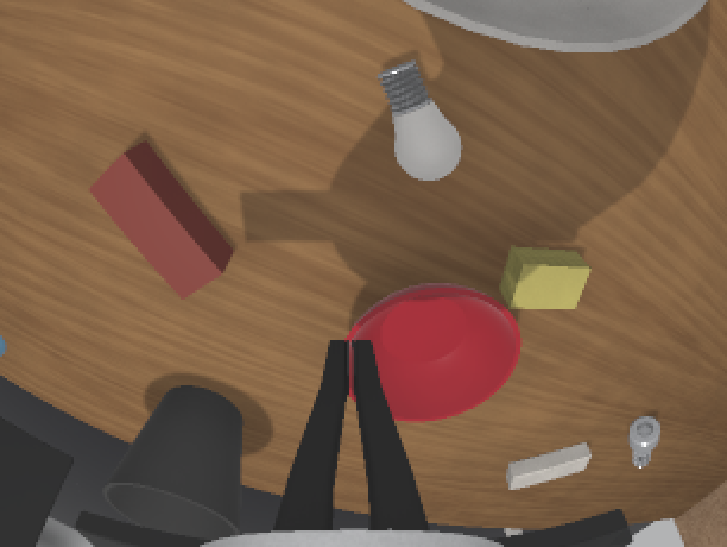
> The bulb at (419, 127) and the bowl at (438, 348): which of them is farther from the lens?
bowl
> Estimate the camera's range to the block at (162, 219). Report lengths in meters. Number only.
0.159
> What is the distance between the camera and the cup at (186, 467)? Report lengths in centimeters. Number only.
18.6
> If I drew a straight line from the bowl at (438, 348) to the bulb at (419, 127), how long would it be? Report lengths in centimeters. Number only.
13.1
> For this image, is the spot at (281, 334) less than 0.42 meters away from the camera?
Yes.
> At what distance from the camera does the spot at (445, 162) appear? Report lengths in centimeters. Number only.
14.6
